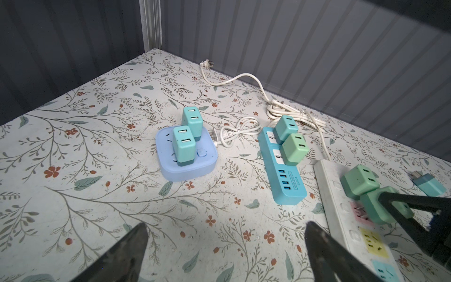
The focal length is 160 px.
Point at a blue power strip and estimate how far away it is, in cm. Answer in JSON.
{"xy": [289, 190], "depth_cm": 27.0}
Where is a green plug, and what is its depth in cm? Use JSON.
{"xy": [295, 149], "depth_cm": 28.0}
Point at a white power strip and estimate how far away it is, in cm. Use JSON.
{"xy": [354, 231], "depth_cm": 24.7}
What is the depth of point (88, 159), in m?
0.25
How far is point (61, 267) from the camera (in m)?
0.17
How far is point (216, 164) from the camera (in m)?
0.31
